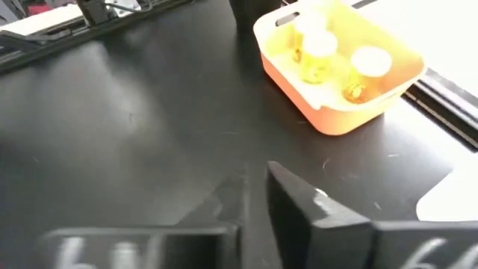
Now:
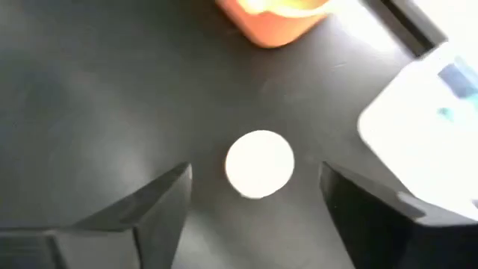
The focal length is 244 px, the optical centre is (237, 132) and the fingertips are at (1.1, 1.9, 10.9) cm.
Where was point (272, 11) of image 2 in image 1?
[327, 106]
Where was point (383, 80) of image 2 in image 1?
[439, 173]
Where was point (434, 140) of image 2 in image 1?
out of view
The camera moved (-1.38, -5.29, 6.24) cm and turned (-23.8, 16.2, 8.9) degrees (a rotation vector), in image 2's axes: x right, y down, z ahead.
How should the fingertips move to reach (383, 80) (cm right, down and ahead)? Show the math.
Match in image 1: (439, 173)
Lens distortion: small
Corrected for the turn = (439, 173) rotated by (23.8, -16.2, -8.9) degrees = (344, 48)
Parallax in x = 344 - 383 = -39 px
Pixels from centre = 344 - 237 = 107 px
Depth = (focal length * move right - pixels from centre * move ahead) / parallax = (244 * (-1.38) - 107 * 6.24) / (-39) = (-336.72 - 667.68) / (-39) = -1004.4 / (-39) = 25.8 cm
Right of the camera: about 15.6 cm
Down from the camera: about -5.5 cm
From the fingertips = (right, down, depth) - fingertips = (15.6, -5.5, 25.8) - (1.1, 1.9, 10.9) = (14.5, -7.4, 14.9) cm
If I closed now, would that point be between the fingertips? no
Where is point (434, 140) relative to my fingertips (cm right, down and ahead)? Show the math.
Match in image 1: out of view, so can't triangulate
Depth by eye: about 24.8 cm
Right of the camera: about 20.3 cm
Down from the camera: about 0.9 cm
From the fingertips = (right, down, depth) - fingertips = (20.3, 0.9, 24.8) - (1.1, 1.9, 10.9) = (19.2, -1.0, 13.9) cm
If I closed now, would that point be between the fingertips? no
